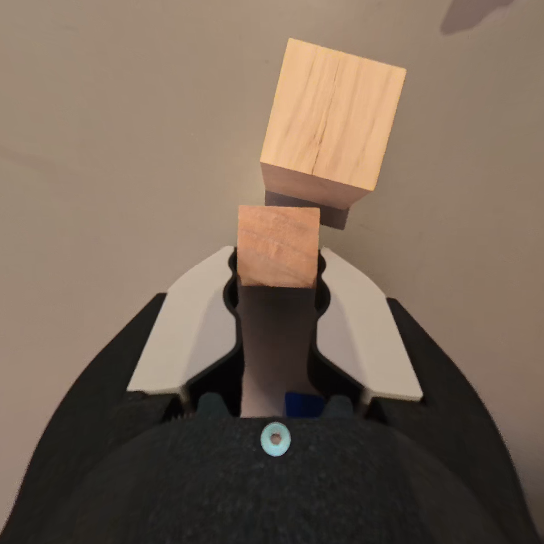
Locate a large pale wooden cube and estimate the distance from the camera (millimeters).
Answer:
(332, 116), 102 millimeters

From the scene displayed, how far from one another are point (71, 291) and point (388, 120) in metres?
0.20

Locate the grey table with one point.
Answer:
(110,132)

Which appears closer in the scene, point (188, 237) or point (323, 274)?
point (323, 274)

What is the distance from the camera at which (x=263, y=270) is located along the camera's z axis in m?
0.12

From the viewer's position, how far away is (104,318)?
16.3cm

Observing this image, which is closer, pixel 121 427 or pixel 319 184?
pixel 121 427

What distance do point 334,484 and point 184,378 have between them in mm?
41

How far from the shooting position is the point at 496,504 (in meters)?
0.04

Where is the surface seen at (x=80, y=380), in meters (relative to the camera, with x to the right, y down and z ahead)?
(-0.048, 0.027, 0.064)

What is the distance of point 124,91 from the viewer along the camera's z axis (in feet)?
0.49

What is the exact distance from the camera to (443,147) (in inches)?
5.84

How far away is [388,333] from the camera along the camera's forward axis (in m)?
0.08

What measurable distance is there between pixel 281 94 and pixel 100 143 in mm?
120

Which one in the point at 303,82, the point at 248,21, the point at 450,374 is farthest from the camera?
the point at 248,21

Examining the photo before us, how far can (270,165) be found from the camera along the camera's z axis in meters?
0.10

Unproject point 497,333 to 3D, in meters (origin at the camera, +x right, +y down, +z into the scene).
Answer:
(0.147, 0.040, 0.157)

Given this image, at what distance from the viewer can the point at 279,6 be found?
144 mm

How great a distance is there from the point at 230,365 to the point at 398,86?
124 millimetres
